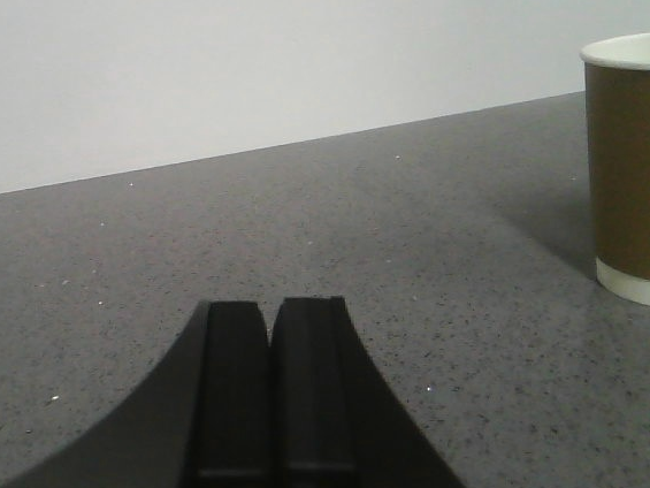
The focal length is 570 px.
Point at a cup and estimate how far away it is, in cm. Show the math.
Location: (619, 162)
Endpoints: (615, 38), (615, 292)
Span in pixels = 292 - 38 = 254 px
Real span ≈ 14.1 cm
Depth = focal length × real span / span in pixels = 570 × 14.1 / 254 = 31.6 cm
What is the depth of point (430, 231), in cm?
42.0
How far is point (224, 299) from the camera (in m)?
0.361
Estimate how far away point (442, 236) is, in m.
0.412
